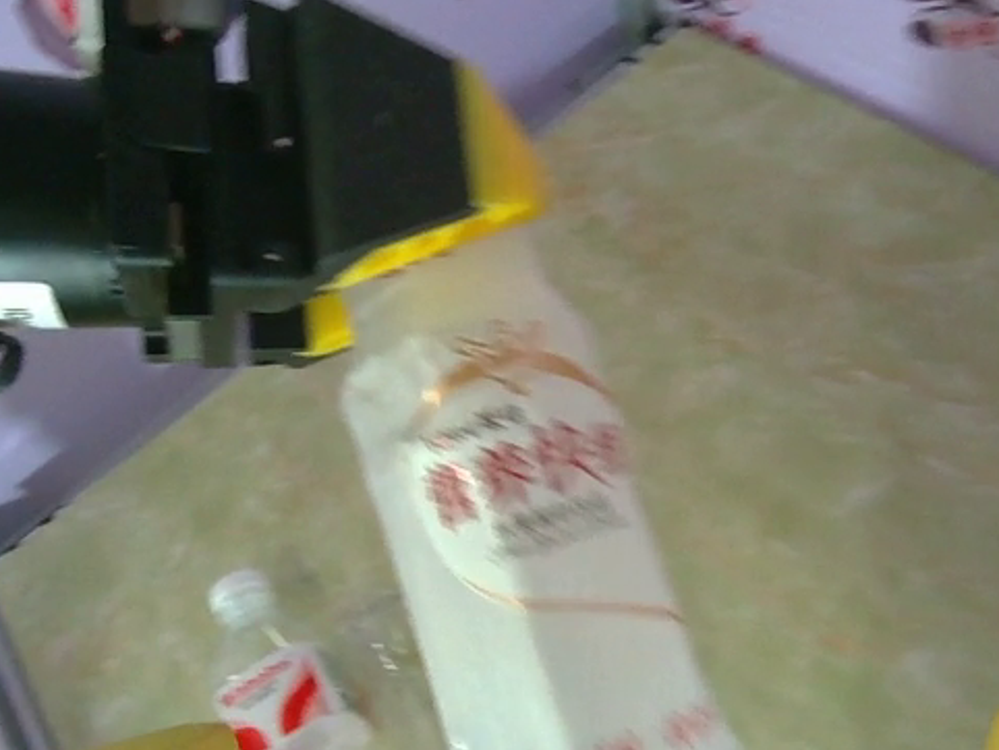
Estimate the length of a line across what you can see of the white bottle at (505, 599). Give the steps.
True size ~ 5.8 cm
Endpoints: (418, 632), (653, 545)
Size in the image = sqrt((653 - 418)**2 + (632 - 545)**2) = 251 px
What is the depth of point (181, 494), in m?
0.564
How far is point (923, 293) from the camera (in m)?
0.521
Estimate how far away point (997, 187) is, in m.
0.551
